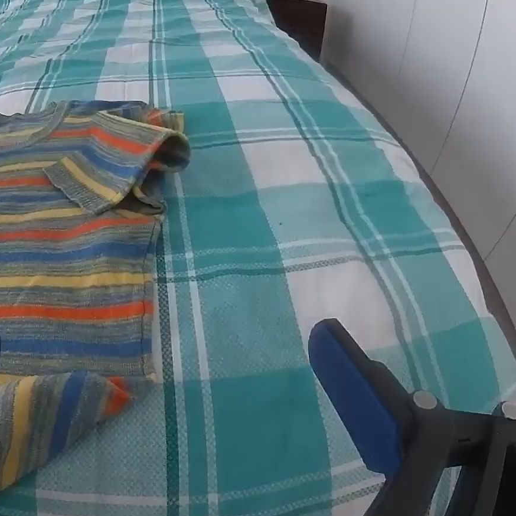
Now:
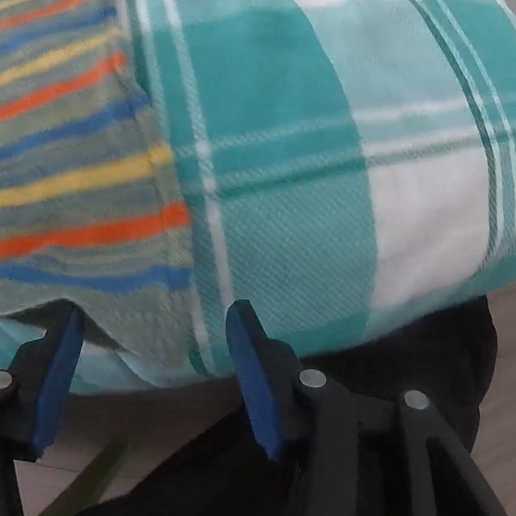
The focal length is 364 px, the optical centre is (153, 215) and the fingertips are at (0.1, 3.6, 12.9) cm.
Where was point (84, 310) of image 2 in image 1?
out of view
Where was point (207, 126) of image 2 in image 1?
[219, 481]
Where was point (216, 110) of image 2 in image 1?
[229, 467]
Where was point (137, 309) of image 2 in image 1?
out of view
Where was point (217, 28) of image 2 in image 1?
[240, 386]
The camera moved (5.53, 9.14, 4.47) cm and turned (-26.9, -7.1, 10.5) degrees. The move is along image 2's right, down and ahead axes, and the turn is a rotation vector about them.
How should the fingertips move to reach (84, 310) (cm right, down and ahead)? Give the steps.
In image 1: out of view, so can't triangulate
Depth by eye ≈ 13.6 cm
Right of the camera ≈ -2.7 cm
Down from the camera ≈ 3.7 cm
From the fingertips = (right, down, depth) - fingertips = (-2.7, 3.7, 13.6) - (0.1, 3.6, 12.9) = (-2.8, 0.1, 0.7) cm
Between the fingers? maybe
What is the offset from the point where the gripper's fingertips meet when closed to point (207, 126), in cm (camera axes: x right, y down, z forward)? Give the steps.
In image 1: (219, 481)
Lens distortion: too large to triangulate
Depth by eye ≈ 15.9 cm
Right of the camera ≈ 2.5 cm
Down from the camera ≈ -4.0 cm
From the fingertips = (right, down, depth) - fingertips = (2.5, -4.0, 15.9) - (0.1, 3.6, 12.9) = (2.4, -7.6, 3.0) cm
Between the fingers? no
